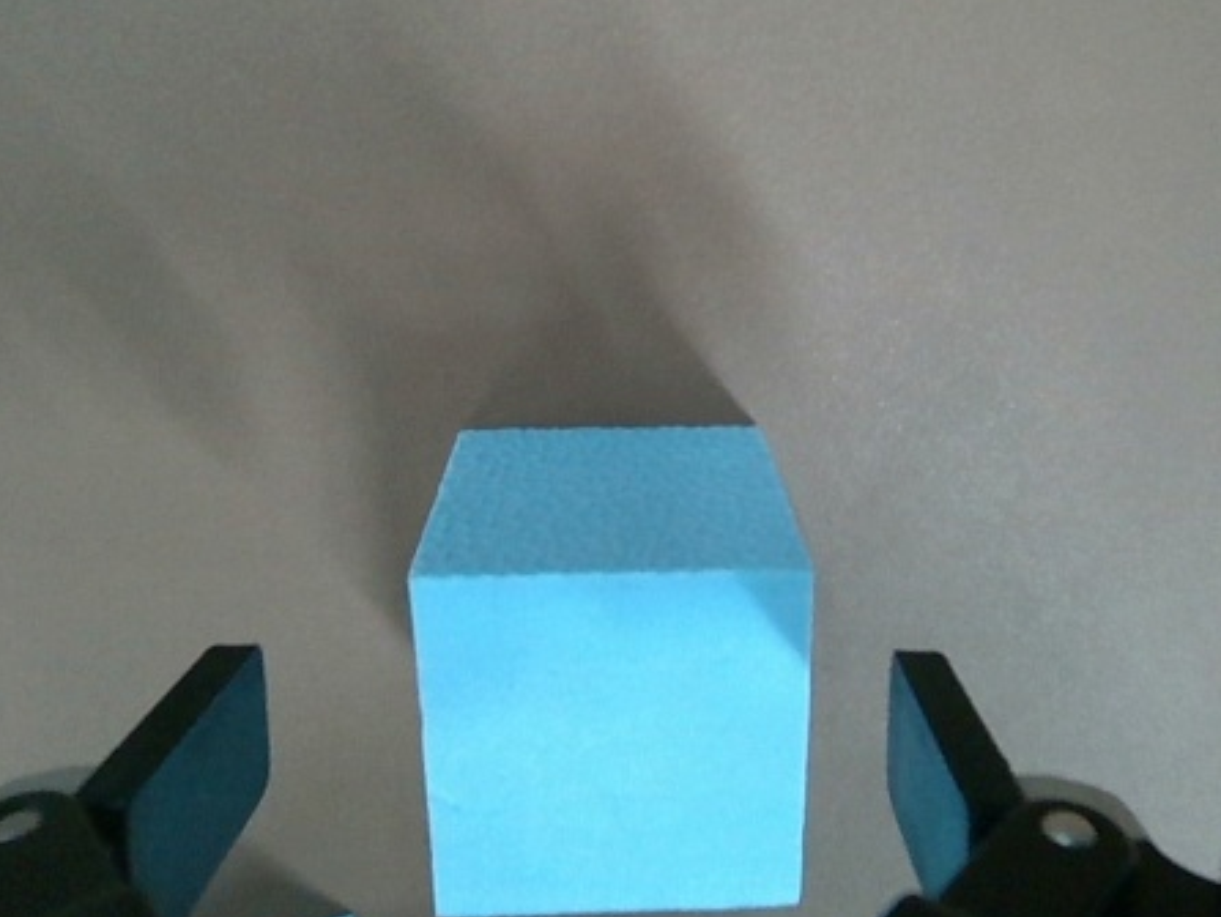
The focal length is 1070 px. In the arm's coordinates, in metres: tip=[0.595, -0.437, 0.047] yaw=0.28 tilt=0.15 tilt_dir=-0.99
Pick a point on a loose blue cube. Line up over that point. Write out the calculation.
Loose blue cube: pixel (614, 669)
Going straight down, the gripper lands at: (577, 711)
Gap right in the picture ≈ 0.006 m
Gap up in the picture ≈ 0.010 m
Picture right, in the arm's axes = (cos(yaw), sin(yaw)) = (cos(0.28), sin(0.28)) = (0.961, 0.276)
Picture up, in the arm's axes = (-sin(yaw), cos(yaw)) = (-0.276, 0.961)
Move = gap right * picture right + gap up * picture up = 0.006 * (0.961, 0.276) + 0.010 * (-0.276, 0.961) = (0.003, 0.011) m
Goal = tip + move = (0.595, -0.437) + (0.003, 0.011) = (0.598, -0.426) m
Length of the move = sqrt(0.003^2 + 0.011^2) = 0.011 m
Lined up already (within 0.02 m)? 0.011 < 0.02, so yes
